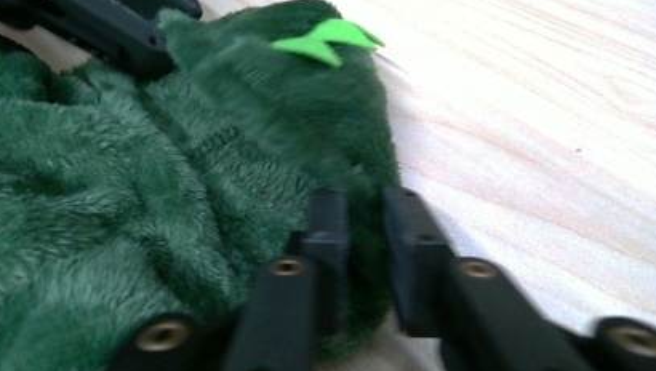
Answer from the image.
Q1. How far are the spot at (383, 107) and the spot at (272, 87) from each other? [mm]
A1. 31mm

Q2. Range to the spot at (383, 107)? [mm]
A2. About 96mm from the camera.

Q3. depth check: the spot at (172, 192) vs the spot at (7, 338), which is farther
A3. That would be the spot at (172, 192).

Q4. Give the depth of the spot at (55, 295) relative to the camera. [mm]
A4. Approximately 66mm.

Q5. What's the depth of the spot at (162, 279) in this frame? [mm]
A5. Looks like 78mm.

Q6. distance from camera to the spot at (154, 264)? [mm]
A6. Looks like 79mm.

